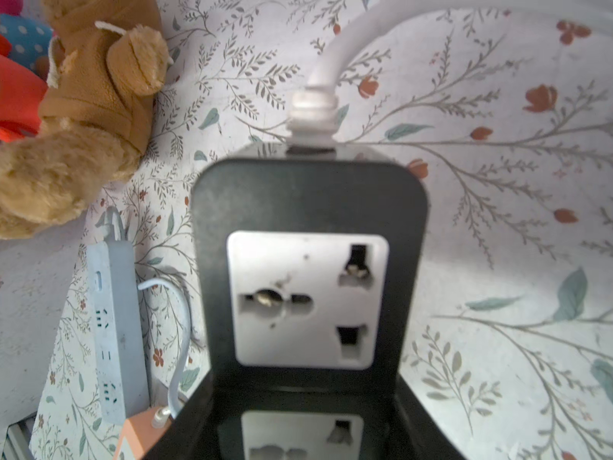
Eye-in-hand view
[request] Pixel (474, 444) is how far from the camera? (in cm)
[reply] 15.1cm
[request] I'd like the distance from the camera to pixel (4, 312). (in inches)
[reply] 15.5in
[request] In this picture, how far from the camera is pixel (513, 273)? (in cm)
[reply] 15.1cm
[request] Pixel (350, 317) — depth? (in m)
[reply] 0.064m
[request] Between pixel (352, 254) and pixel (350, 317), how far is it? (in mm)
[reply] 15mm
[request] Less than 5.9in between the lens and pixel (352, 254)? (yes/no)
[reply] Yes
